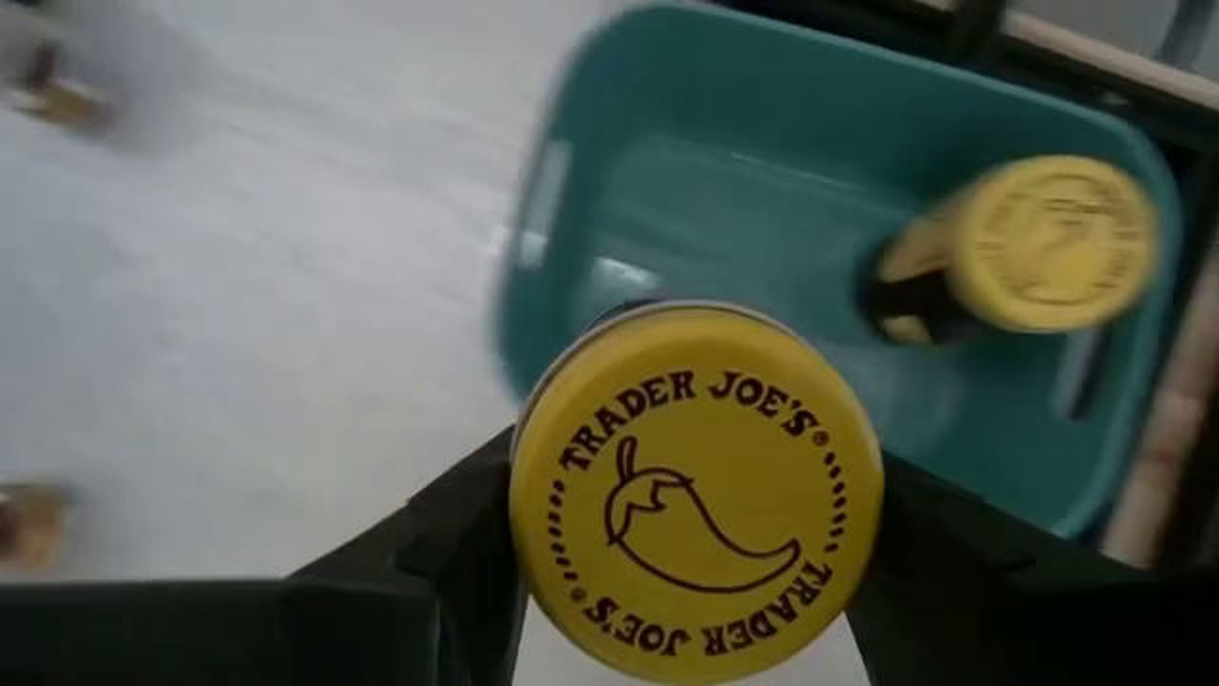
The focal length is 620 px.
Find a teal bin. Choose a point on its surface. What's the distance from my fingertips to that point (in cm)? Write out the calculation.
Where the fingertips would meet: pixel (678, 449), depth: about 10.9 cm
Teal bin: pixel (751, 141), depth: about 26.8 cm
Ahead = object depth - fingertip depth = 26.8 - 10.9 = 15.9 cm
Right of the fingertips: about 4.7 cm
Down from the fingertips: about -10.7 cm
Distance = sqrt(ahead^2 + right^2 + down^2) = sqrt(15.9^2 + 4.7^2 + (-10.7)^2) = 19.7 cm
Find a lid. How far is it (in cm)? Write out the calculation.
Position in the image: (1056, 221)
Edge pixels: (1053, 157), (1053, 330)
Size in the image = 330 - 157 = 173 px
Actual size: about 4.8 cm
Distance from the camera = focal length * actual size / size in the image = 620 * 4.8 / 173 = 17.2 cm
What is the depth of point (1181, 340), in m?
0.27
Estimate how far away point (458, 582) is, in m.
0.07
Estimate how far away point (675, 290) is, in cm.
27.5
